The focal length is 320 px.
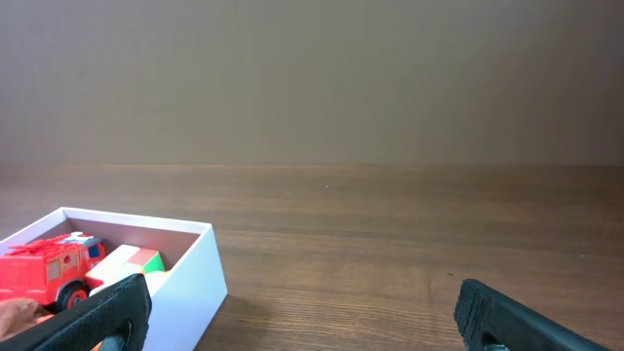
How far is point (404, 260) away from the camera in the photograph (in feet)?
1.230

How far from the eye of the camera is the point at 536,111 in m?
0.529

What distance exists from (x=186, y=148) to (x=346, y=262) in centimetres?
44.4

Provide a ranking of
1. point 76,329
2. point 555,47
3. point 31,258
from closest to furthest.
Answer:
point 76,329, point 31,258, point 555,47

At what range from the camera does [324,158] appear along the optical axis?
625 mm

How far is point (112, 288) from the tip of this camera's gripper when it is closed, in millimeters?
53

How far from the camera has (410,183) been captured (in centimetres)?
54.3

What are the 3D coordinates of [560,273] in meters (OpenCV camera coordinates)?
(0.275, 0.109, 0.344)

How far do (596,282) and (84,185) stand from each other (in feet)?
2.604

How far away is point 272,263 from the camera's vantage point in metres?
0.383

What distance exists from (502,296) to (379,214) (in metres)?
0.395

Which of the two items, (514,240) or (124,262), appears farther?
(514,240)

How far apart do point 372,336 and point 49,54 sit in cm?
75.2

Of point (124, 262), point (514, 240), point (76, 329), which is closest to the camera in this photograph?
point (76, 329)

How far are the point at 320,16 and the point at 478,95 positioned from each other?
295 millimetres

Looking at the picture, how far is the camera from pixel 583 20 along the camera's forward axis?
0.463m

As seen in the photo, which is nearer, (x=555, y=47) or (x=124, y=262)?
(x=124, y=262)

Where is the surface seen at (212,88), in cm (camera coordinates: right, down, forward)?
(-18.2, -16.2, 59.3)

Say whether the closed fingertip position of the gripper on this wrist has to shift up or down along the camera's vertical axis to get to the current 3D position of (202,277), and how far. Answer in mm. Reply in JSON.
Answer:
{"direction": "down", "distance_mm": 59}

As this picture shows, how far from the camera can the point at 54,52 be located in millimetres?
605

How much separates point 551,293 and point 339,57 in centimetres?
43.3

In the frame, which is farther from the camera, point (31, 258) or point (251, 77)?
point (251, 77)

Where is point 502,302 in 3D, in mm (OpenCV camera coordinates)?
(47, 31, 75)

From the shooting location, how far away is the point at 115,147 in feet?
2.254

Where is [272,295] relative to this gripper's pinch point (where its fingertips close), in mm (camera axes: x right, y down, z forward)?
(-39, 95, 242)

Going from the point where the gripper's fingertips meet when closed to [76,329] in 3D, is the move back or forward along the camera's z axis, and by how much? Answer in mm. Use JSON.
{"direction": "back", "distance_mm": 30}

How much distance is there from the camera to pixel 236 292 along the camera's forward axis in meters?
0.344
